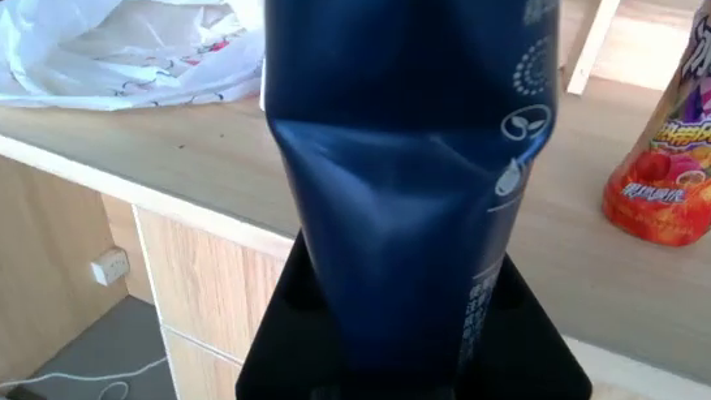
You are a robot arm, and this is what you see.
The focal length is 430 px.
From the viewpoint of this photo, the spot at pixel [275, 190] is 12 inches away.
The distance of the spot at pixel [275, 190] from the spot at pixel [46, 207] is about 41 inches.
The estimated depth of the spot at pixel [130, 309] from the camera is 52 inches.
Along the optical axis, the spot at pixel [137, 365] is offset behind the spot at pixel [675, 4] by 28 inches.
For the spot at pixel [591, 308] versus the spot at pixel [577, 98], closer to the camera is the spot at pixel [591, 308].
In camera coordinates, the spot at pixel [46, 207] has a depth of 41 inches.
